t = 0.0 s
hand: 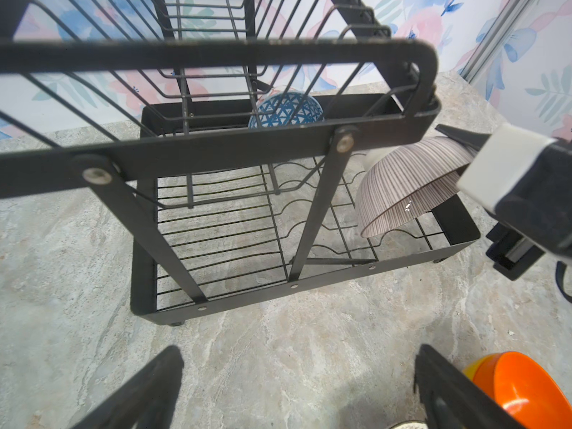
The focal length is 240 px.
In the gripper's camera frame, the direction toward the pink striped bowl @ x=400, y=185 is up.
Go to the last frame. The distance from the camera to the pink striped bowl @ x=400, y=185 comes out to 18 cm.
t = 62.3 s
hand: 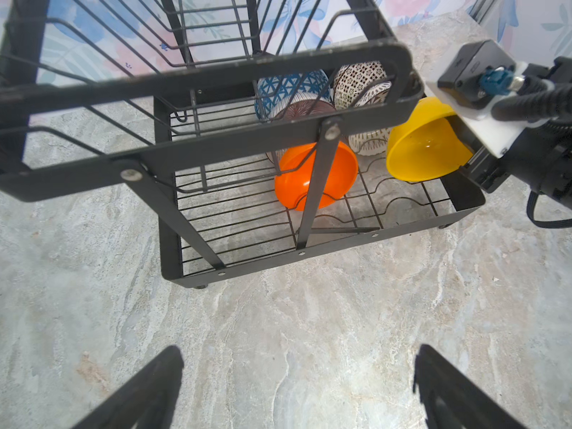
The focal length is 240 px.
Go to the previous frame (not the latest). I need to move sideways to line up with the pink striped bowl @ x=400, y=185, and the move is 8 cm right.
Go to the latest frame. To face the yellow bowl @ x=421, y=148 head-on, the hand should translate 16 cm right and 3 cm up.
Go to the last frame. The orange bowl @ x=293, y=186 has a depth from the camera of 33 cm.
